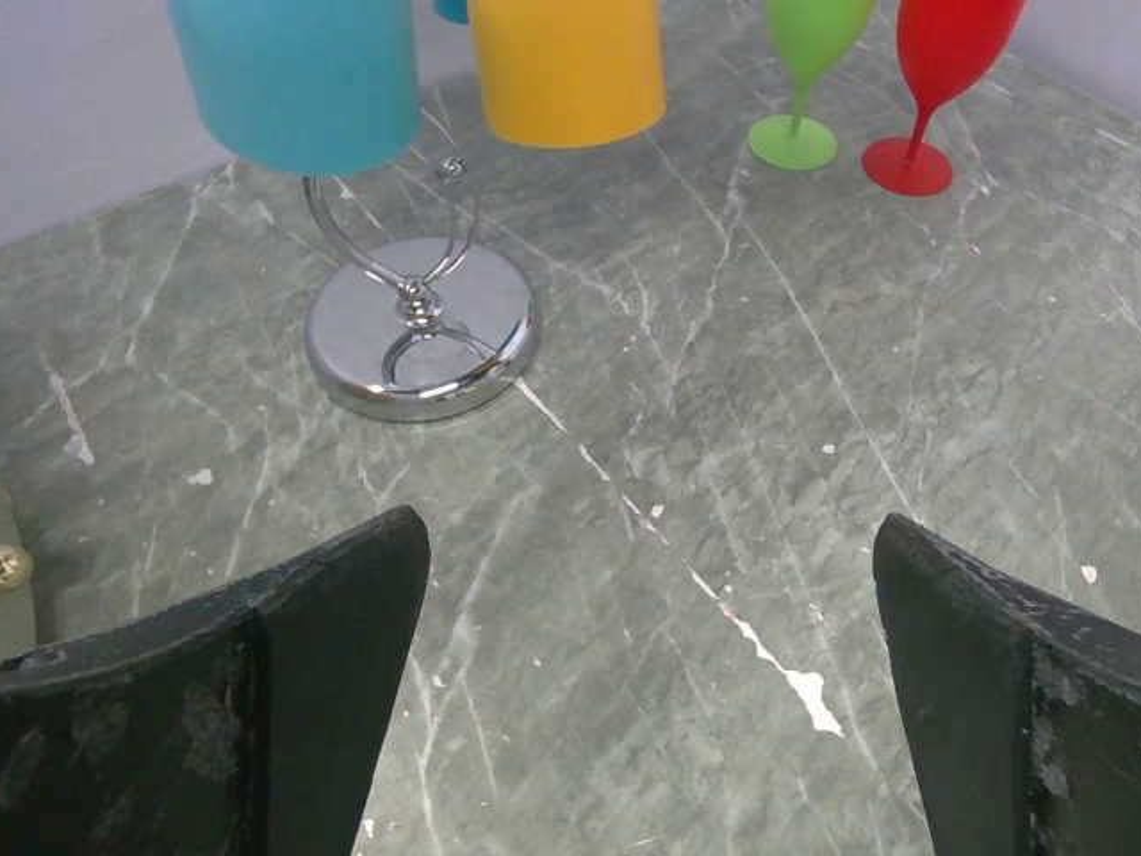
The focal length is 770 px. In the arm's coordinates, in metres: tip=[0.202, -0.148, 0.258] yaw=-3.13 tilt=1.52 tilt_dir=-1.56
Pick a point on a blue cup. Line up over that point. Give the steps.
Blue cup: at (300, 63)
Going straight down, the gripper lands at: (630, 793)
Gap right in the picture ≈ -0.124 m
Gap up in the picture ≈ 0.177 m
Picture right, in the arm's axes = (cos(yaw), sin(yaw)) = (cos(-3.13), sin(-3.13)) = (-1.000, -0.012)
Picture up, in the arm's axes = (-sin(yaw), cos(yaw)) = (0.012, -1.000)
Move = gap right · picture right + gap up · picture up = -0.124 · (-1.000, -0.012) + 0.177 · (0.012, -1.000) = (0.126, -0.176) m
Target = tip + move = (0.202, -0.148) + (0.126, -0.176) = (0.328, -0.324) m
Length of the move = √(0.126² + (-0.176)²) = 0.216 m
Lined up already (within 0.02 m)? 0.216 ≥ 0.02, so no
